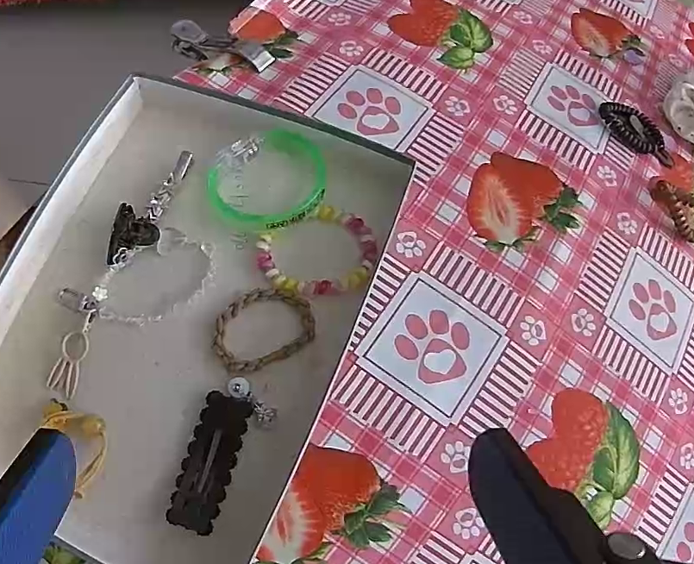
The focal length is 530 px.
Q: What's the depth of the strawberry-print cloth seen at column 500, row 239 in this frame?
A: Approx. 35.1 centimetres.
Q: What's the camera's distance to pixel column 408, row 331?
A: Approx. 32.3 centimetres.
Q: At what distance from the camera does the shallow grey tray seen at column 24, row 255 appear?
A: Approx. 29.1 centimetres.
